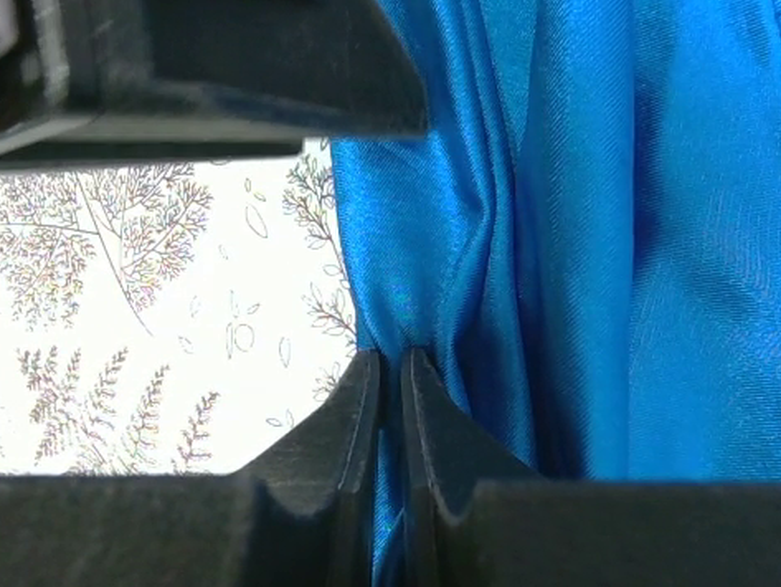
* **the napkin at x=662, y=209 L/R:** right
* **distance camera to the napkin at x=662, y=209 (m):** 0.13
